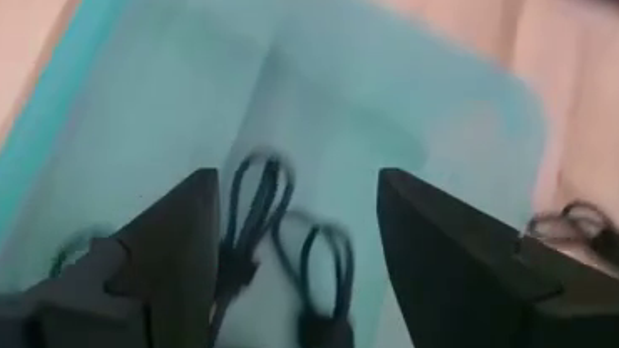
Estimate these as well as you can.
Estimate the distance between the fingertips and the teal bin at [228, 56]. approximately 0.156 metres
